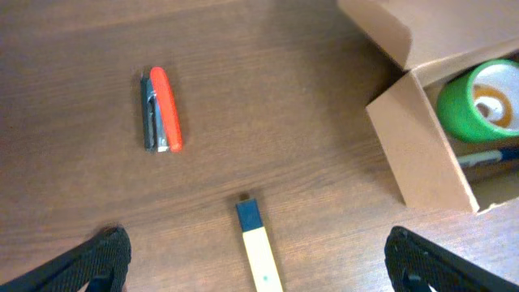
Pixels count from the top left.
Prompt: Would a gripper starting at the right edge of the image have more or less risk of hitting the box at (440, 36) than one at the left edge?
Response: More

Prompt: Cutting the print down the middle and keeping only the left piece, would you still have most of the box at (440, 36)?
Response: No

